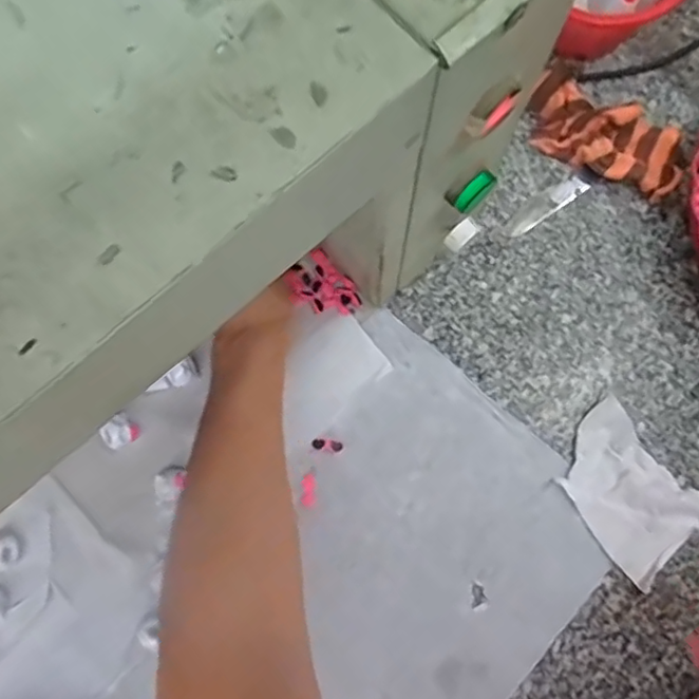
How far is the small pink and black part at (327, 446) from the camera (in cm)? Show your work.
Opposite edges: (311, 443), (343, 448)
Physical span ~ 2.4 cm
Span in the image = sqrt((343 - 311)**2 + (448 - 443)**2) = 32 px
Focal length ~ 620 px
Distance = focal length * physical span / span in the image = 620 * 2.4 / 32 = 46.5 cm
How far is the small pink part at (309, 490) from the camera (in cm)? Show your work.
Opposite edges: (308, 472), (308, 507)
Physical span ~ 2.6 cm
Span in the image = 507 - 472 = 35 px
Distance = focal length * physical span / span in the image = 620 * 2.6 / 35 = 46.1 cm
